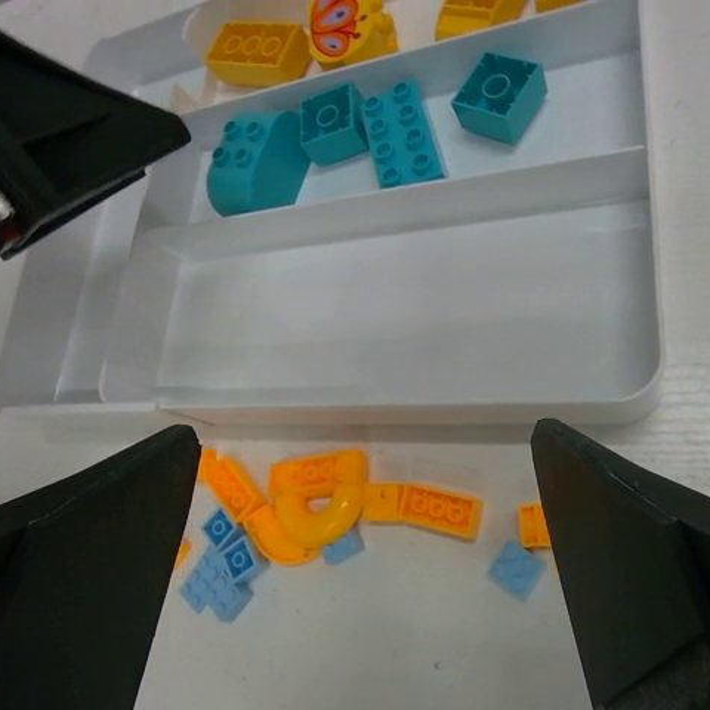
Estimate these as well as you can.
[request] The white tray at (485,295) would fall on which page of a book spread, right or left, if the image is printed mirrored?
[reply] left
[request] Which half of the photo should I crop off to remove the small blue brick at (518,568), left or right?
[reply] right
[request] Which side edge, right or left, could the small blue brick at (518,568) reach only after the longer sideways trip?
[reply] left
